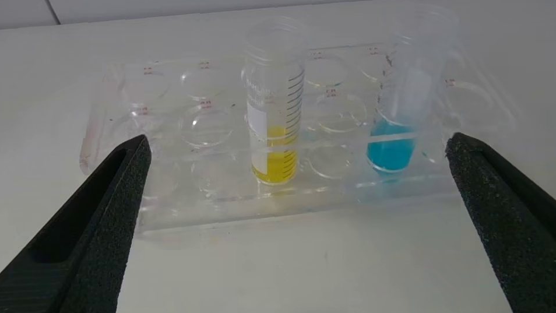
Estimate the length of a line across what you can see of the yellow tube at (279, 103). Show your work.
Physical size ≈ 2.9 cm
Endpoints: (247, 103), (302, 104)
Size in pixels = sqrt((302 - 247)^2 + (104 - 103)^2) = 55 px
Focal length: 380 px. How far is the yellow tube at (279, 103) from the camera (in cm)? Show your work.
Distance = focal length * physical size / size in pixels = 380 * 2.9 / 55 = 20.0 cm
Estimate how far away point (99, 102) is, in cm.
32.5
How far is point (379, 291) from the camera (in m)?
0.226
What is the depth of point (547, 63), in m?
0.360
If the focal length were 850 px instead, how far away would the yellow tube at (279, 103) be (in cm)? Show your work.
Distance = focal length * physical size / size in pixels = 850 * 2.9 / 55 = 44.8 cm
